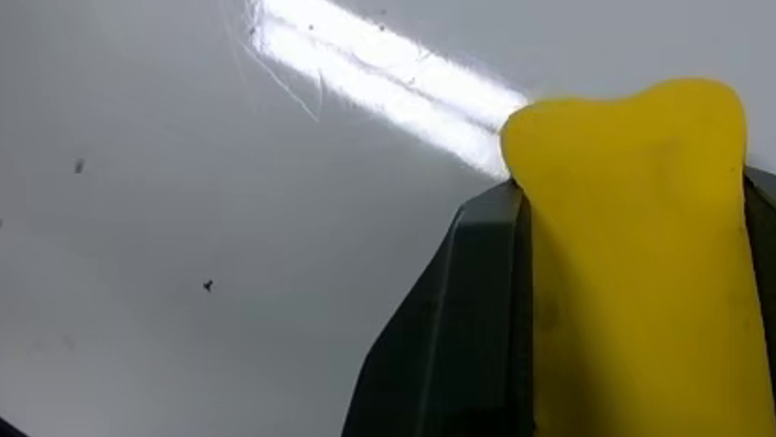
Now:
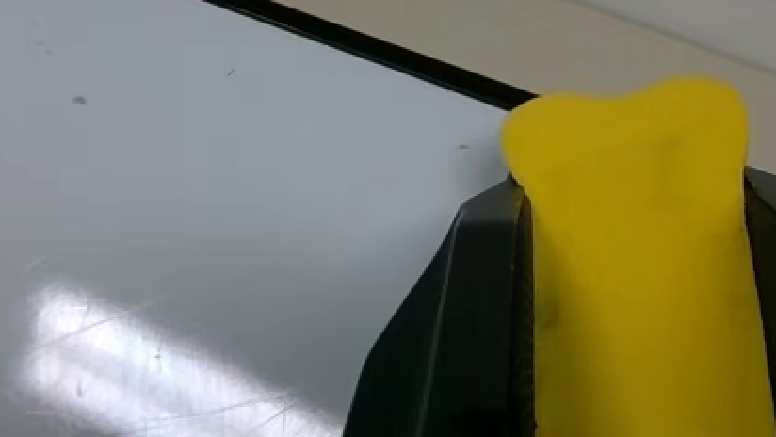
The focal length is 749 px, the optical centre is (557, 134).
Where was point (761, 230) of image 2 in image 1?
on the gripper
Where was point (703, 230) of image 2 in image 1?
moved
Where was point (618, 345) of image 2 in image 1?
moved
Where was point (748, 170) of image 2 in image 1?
on the gripper
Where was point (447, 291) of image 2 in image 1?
on the gripper
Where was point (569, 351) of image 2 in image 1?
moved
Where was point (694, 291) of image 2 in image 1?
moved
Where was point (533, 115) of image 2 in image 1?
moved
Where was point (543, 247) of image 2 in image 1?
moved
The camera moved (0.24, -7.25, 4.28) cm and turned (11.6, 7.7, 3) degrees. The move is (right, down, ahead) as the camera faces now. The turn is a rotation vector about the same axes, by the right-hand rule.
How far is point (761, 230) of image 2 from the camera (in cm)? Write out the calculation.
Match in image 1: it moves with the camera, so can't triangulate
Depth by eye ≈ 8.7 cm
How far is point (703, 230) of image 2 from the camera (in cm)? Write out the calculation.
Match in image 1: it moved, so can't triangulate
Depth by eye ≈ 9.0 cm
